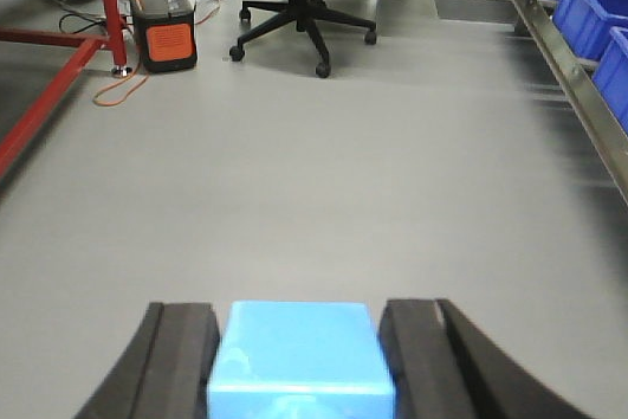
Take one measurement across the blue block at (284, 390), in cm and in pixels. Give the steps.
Physical size ≈ 3.0 cm
Opposite edges: (208, 386), (394, 397)
Apparent size = √((394 − 208)² + (397 − 386)²) = 186 px
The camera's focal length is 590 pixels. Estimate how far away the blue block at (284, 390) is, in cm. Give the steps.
Distance from the camera = focal length × physical size ÷ apparent size = 590 × 3.0 ÷ 186 = 9.5 cm
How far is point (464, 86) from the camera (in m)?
2.338
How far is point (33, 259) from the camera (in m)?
1.556
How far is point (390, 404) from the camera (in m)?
0.095
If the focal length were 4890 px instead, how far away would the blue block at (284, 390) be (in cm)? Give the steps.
Distance from the camera = focal length × physical size ÷ apparent size = 4890 × 3.0 ÷ 186 = 78.9 cm
